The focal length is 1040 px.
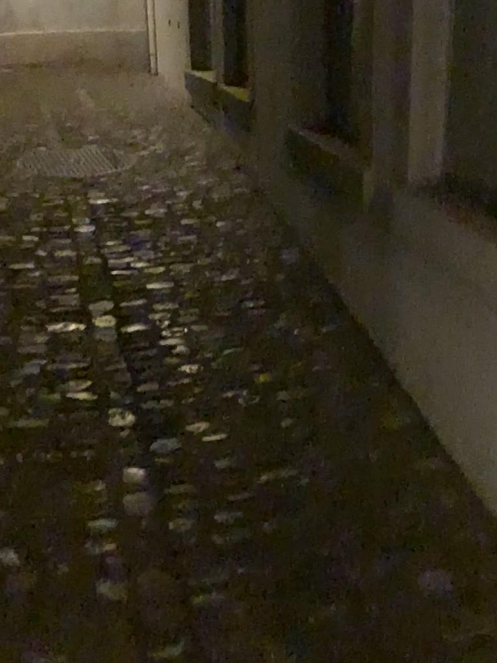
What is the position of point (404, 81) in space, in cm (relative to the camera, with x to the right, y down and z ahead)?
(44, -70, 293)

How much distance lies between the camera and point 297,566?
2.19 m

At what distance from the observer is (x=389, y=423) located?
276 cm

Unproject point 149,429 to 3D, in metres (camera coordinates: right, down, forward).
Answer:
(-0.26, 0.26, 2.79)

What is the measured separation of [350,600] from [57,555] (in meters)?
0.65

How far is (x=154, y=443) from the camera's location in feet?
8.92

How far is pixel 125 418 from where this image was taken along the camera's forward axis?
285 centimetres

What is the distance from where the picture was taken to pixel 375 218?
3.20 meters

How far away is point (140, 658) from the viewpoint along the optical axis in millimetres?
1935

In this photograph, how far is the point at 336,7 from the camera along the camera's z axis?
3.87 meters

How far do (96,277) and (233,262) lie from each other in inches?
21.1

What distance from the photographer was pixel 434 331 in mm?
2673

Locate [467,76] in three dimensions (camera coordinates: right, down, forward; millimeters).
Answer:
(543, -630, 2568)

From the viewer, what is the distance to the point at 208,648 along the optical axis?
1959mm
